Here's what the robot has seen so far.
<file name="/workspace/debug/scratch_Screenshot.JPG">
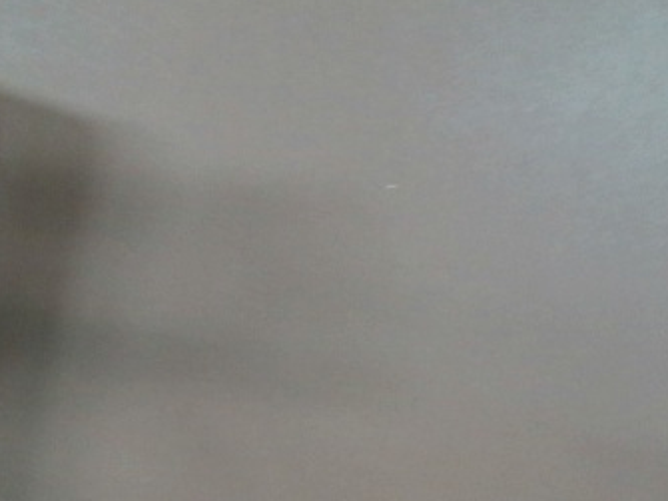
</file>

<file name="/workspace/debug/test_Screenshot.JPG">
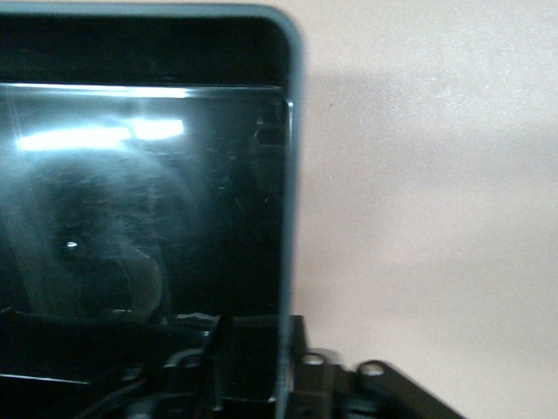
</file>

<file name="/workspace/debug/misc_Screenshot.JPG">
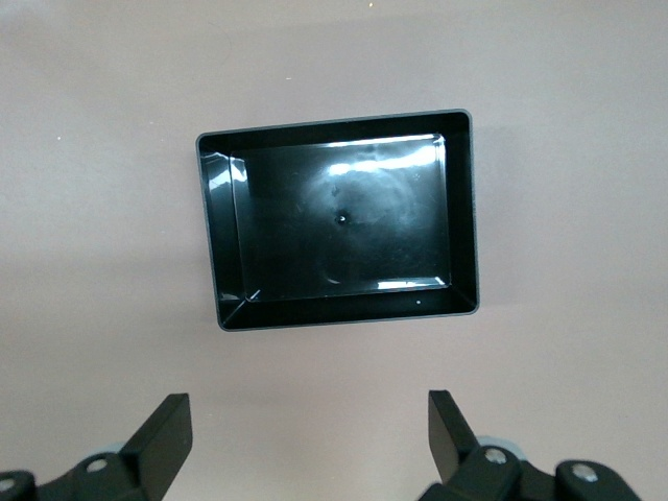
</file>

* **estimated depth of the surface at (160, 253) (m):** 0.596
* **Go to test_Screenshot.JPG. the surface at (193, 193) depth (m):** 0.222
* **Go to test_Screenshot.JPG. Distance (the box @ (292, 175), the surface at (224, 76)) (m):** 0.072
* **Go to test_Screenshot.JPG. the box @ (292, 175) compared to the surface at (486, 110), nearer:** box @ (292, 175)
